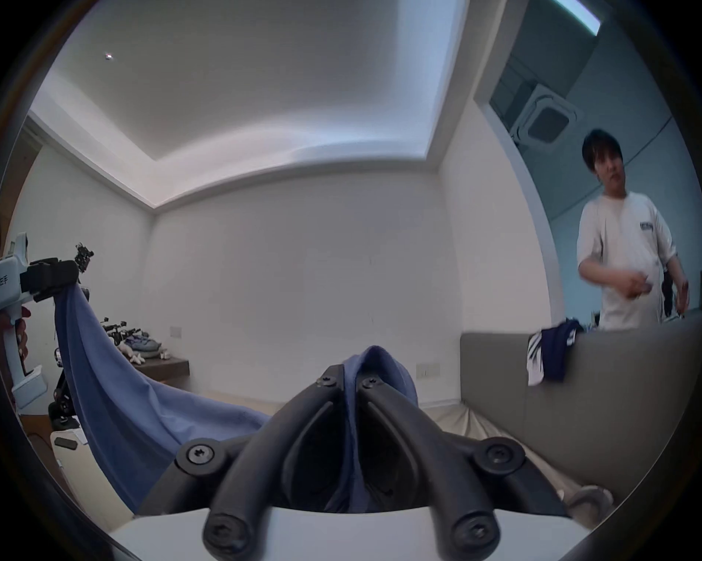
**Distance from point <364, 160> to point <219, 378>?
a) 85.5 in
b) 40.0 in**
a) 85.5 in

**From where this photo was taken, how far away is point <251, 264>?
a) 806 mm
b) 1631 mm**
b) 1631 mm

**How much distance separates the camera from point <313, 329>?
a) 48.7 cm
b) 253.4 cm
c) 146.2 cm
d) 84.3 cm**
c) 146.2 cm

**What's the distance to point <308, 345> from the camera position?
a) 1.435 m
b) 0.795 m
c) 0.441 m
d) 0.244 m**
a) 1.435 m

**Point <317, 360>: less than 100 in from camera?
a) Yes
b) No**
a) Yes

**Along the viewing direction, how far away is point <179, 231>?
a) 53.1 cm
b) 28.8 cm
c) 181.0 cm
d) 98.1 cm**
c) 181.0 cm

